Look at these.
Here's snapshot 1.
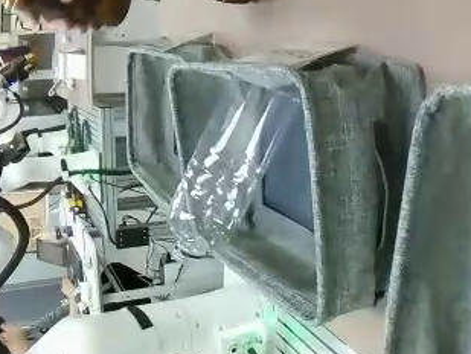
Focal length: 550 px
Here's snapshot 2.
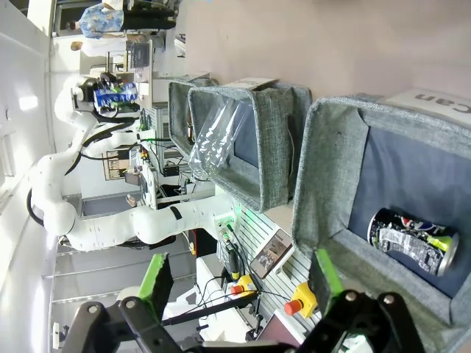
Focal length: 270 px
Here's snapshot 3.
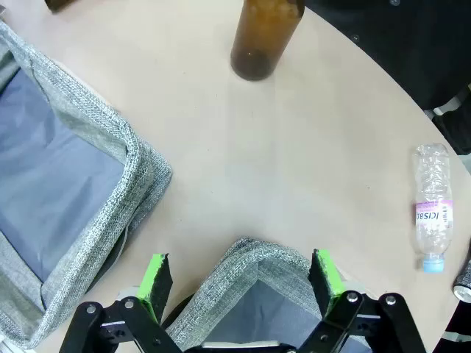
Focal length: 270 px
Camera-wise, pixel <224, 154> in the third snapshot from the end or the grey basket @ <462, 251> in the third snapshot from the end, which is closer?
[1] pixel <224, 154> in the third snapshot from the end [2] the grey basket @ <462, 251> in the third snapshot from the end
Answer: [2] the grey basket @ <462, 251> in the third snapshot from the end
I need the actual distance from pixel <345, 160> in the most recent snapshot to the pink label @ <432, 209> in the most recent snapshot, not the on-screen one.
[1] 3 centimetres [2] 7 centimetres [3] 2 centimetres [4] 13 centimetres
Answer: [4] 13 centimetres
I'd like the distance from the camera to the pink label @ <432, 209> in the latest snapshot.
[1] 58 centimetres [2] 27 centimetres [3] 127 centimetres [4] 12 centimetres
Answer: [2] 27 centimetres
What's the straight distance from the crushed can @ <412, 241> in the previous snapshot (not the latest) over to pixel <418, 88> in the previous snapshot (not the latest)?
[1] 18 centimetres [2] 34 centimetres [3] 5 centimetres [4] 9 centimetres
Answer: [1] 18 centimetres
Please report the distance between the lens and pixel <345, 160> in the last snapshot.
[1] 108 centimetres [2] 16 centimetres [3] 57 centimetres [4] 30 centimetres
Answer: [4] 30 centimetres
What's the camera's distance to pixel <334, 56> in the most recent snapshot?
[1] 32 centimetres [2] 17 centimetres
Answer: [1] 32 centimetres
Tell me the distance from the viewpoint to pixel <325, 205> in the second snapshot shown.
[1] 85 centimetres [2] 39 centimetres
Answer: [2] 39 centimetres
